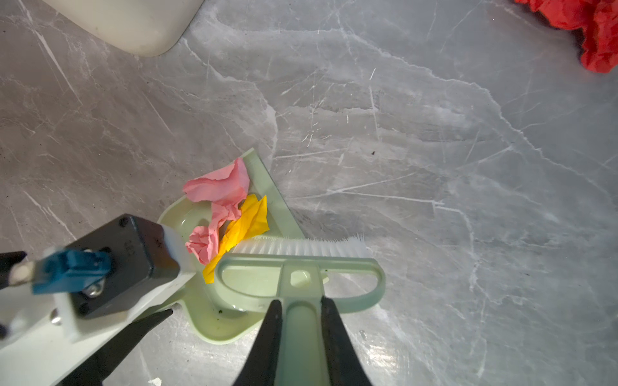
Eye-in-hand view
The photo places pixel (89, 221) at a depth of 0.23 metres.
Depth comparison of pixel (80, 355) and pixel (403, 220): the farther is pixel (403, 220).
Pixel (192, 126) and pixel (403, 220) sit about 0.23 metres from each other.
Comparing pixel (192, 126) with pixel (425, 149), the object at greater depth is pixel (192, 126).
Relative to the camera, pixel (229, 185) sits at a depth of 0.19 metres.
Pixel (430, 349) appears at a camera distance of 0.17 metres.
